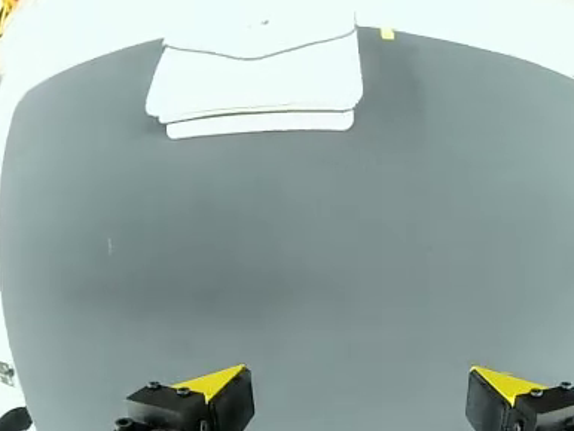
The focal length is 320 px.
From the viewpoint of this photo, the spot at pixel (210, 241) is 31.8 cm away.
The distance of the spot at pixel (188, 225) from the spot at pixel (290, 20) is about 22.9 cm.
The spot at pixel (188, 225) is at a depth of 32.1 cm.
